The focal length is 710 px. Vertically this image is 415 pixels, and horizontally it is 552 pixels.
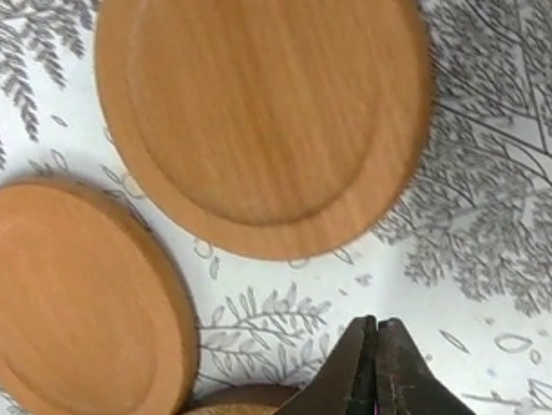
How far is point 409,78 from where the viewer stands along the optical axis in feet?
0.503

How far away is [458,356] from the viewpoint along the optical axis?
0.577 feet

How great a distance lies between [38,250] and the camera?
0.741 feet

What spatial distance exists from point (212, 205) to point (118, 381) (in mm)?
74

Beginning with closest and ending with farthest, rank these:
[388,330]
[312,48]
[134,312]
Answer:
1. [388,330]
2. [312,48]
3. [134,312]

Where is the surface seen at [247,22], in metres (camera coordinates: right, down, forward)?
(-0.006, -0.043, 0.170)

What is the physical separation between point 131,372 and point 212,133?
0.085 m

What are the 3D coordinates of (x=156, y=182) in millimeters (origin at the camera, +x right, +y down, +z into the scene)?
(-31, -6, 195)

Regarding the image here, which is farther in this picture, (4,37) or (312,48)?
(4,37)

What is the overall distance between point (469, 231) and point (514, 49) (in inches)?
1.70

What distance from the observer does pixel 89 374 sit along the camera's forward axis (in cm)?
23.3

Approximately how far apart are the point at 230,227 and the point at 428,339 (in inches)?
2.32

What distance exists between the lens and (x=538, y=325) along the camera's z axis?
0.536 feet

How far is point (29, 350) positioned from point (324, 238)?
4.73 inches

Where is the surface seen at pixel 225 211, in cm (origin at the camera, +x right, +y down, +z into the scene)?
(-1.3, 0.1, 18.9)

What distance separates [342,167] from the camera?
0.169 m

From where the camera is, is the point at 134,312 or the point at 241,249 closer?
the point at 241,249

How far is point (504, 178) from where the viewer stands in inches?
6.19

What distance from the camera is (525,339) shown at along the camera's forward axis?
0.166 metres

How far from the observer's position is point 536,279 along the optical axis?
16.0 centimetres

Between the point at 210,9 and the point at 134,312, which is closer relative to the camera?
the point at 210,9

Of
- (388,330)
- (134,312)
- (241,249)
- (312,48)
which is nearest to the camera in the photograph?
(388,330)
